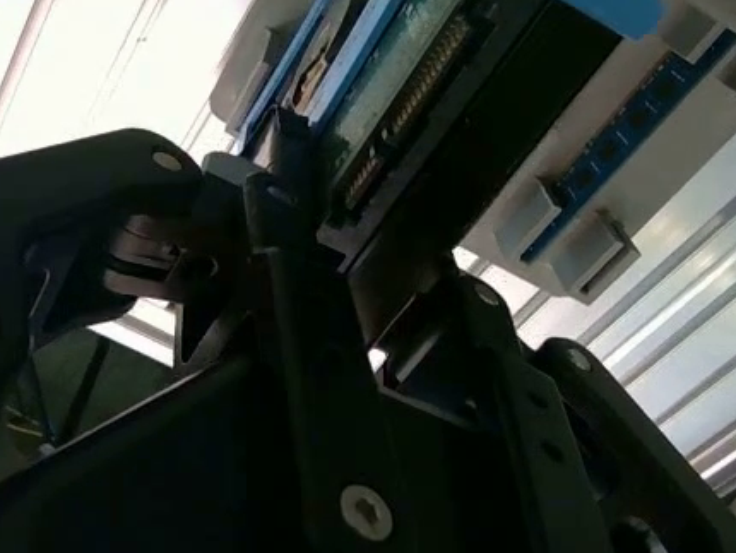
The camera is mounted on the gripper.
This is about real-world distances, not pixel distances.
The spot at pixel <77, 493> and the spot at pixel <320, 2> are 0.168 m apart.
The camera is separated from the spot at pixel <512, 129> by 0.107 m.
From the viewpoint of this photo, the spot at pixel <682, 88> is 0.275 m away.
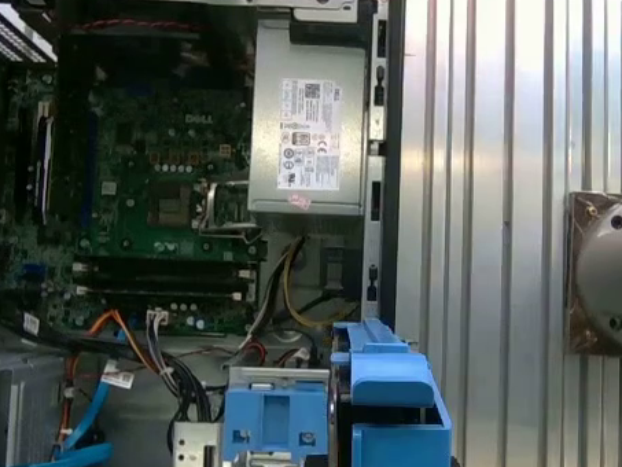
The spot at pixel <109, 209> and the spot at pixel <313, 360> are 0.242 m apart.
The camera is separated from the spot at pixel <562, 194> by 0.531 m.
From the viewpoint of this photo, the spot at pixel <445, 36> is 0.554 m away.
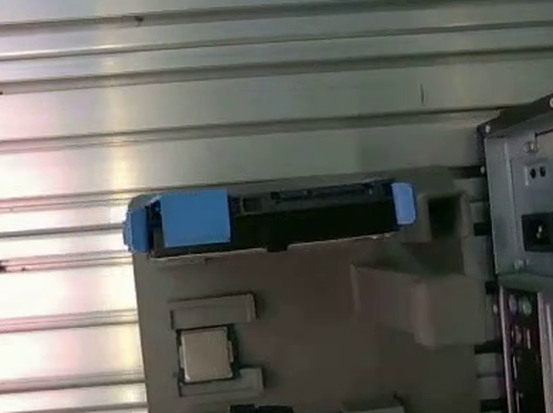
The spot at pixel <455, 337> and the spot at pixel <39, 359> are 0.264 m apart.
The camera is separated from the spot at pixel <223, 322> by 0.360 m.
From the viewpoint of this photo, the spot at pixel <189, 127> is 0.379 m away.
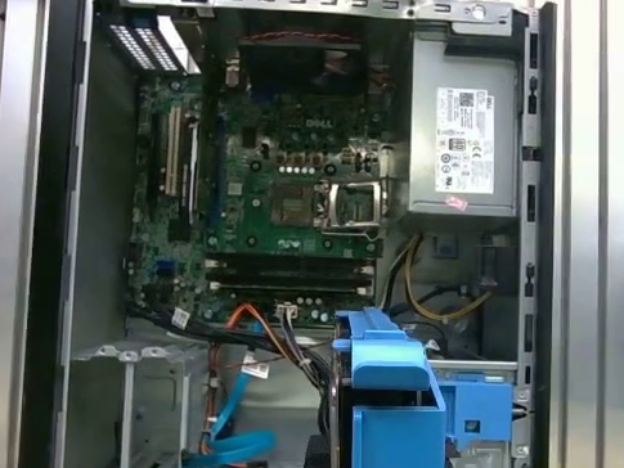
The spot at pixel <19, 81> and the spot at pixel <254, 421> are 0.427 m apart.
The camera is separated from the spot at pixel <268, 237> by 0.510 m.
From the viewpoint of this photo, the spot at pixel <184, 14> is 0.392 m away.
